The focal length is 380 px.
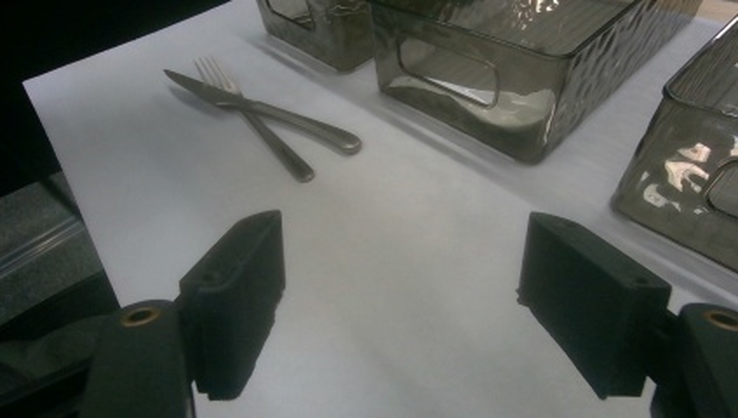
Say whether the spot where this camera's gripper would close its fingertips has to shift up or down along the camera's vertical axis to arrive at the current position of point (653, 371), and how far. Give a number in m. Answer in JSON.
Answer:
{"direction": "down", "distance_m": 0.023}

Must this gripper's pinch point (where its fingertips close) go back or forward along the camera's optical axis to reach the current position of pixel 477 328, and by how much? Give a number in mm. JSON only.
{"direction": "forward", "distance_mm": 71}

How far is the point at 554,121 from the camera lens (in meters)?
0.223

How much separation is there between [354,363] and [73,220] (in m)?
1.369

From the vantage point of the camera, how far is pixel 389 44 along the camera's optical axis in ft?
0.905

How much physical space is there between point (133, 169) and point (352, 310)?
218 mm

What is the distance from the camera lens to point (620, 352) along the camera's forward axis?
70 mm

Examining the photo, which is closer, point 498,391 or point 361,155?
point 498,391

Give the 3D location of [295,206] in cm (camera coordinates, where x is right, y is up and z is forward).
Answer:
(-4.8, 0.2, 24.9)

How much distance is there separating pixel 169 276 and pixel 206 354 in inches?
7.15

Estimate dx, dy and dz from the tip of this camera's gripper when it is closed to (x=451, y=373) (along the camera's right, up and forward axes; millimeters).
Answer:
(29, -68, 59)

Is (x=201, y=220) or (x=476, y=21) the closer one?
(x=201, y=220)

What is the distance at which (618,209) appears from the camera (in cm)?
21.2

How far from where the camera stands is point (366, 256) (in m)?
0.217

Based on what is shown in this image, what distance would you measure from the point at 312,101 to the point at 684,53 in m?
0.307

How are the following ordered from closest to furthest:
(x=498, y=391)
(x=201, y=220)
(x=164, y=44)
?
(x=498, y=391) < (x=201, y=220) < (x=164, y=44)

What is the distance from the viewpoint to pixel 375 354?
0.181 meters

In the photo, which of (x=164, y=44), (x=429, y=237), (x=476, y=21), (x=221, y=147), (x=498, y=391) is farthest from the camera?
(x=164, y=44)

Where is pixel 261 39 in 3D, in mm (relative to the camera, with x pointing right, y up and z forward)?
(-117, 186, 413)

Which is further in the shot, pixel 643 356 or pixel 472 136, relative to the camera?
pixel 472 136

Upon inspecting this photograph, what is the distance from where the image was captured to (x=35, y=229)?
1.184 metres

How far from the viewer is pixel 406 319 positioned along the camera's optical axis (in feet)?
0.624

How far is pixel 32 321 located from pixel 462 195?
417 mm

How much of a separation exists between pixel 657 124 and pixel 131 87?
1.422 ft

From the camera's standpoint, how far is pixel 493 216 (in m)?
0.225

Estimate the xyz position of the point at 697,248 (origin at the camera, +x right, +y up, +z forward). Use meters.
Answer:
(0.165, -0.020, 0.189)

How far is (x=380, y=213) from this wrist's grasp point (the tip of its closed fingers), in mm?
124
